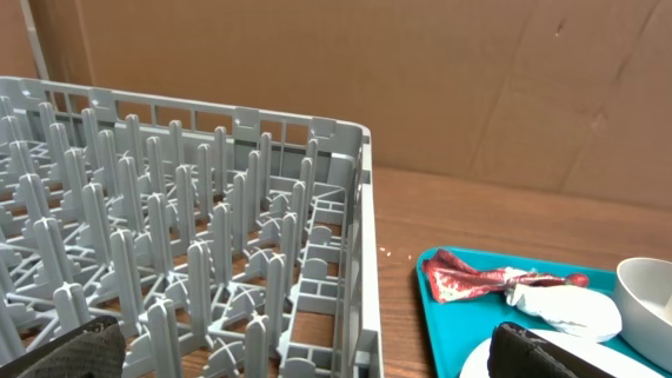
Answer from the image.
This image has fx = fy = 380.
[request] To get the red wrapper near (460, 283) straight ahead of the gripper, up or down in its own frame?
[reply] down
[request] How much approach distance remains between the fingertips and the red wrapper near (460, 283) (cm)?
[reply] 21.7
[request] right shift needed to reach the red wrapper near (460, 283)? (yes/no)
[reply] Yes
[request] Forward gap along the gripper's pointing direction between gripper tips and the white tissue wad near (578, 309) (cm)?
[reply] 17.5
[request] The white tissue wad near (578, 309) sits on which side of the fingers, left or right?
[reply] right
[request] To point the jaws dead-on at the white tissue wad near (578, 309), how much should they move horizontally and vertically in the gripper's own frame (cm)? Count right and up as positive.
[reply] [22.7, -14.7]
